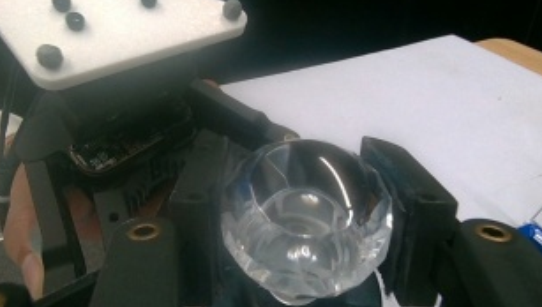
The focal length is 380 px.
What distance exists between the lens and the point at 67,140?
0.131 meters

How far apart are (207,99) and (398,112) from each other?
300 millimetres

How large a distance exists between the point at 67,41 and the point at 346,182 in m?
0.074

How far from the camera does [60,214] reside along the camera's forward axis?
124 mm

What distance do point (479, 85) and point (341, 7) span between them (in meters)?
0.807

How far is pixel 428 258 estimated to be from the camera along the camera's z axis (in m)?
0.077

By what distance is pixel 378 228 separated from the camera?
0.258 ft

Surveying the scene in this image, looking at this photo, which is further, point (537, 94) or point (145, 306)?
point (537, 94)

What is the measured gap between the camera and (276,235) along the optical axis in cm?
7.5

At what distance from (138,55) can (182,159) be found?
0.063 m

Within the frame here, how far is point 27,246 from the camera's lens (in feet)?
0.437

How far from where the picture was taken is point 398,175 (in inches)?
3.24

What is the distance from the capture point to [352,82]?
0.465 m

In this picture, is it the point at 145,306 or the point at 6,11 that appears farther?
the point at 6,11

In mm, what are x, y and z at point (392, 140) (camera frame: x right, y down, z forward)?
(117, -13, 371)

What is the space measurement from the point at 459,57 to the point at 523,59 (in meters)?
0.101

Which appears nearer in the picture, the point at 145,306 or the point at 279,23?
the point at 145,306

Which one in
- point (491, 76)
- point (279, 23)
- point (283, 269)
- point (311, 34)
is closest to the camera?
point (283, 269)

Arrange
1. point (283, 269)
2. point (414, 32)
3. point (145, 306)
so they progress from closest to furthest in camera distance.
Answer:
point (145, 306), point (283, 269), point (414, 32)

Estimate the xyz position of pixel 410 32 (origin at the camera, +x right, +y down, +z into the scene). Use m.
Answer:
(0.485, -0.420, 1.344)

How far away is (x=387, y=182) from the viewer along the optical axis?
0.085 metres

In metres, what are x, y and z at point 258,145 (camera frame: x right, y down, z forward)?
(-0.005, -0.003, 0.161)

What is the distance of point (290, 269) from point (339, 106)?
364 millimetres
